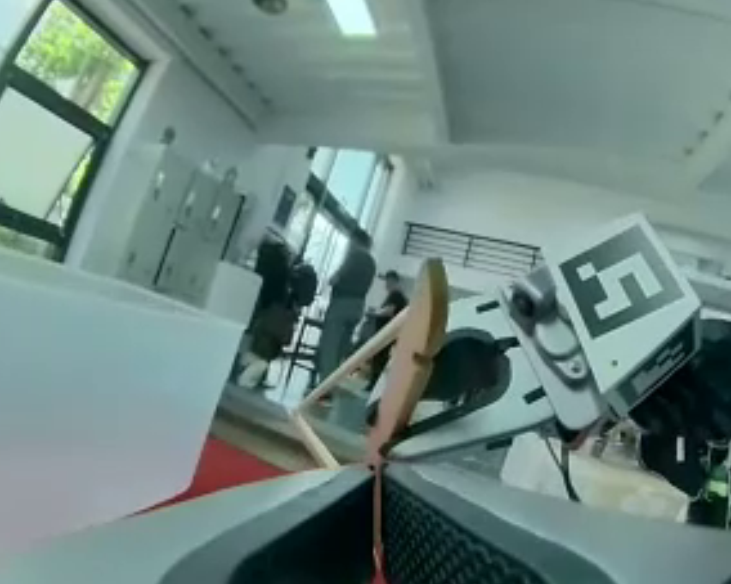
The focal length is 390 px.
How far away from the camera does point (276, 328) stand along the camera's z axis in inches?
156.61

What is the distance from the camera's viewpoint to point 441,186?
4.640m

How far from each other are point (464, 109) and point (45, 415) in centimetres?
325.3

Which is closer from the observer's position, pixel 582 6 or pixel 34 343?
pixel 34 343

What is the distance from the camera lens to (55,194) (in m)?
2.518

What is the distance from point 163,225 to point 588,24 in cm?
301.9

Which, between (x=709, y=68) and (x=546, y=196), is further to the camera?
(x=546, y=196)

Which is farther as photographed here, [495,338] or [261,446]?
[261,446]

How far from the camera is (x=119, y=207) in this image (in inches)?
95.78

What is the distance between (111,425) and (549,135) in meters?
3.392

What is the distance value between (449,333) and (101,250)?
113.76 inches

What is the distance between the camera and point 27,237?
7.909 ft

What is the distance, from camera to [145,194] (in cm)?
237.2

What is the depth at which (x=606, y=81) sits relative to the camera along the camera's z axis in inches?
81.91

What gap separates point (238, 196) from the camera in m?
3.230

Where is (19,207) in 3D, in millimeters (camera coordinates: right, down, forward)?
(-2560, -586, 2299)

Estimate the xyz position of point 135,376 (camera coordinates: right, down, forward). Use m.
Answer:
(-0.229, 0.086, 0.355)
